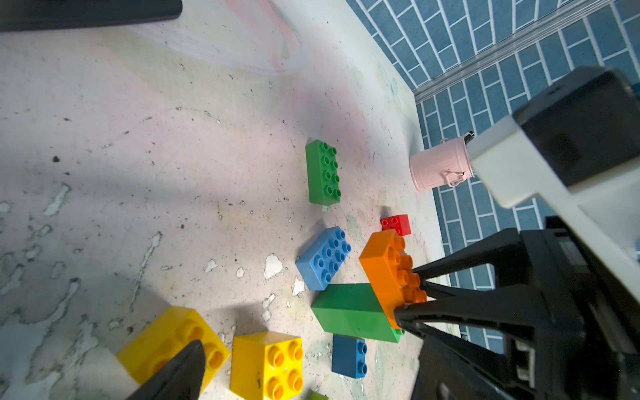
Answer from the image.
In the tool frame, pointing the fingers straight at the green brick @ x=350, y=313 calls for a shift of 3.2 centimeters to the right and 7.0 centimeters down.
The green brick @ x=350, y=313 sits 10.7 centimeters from the gripper's fingertips.
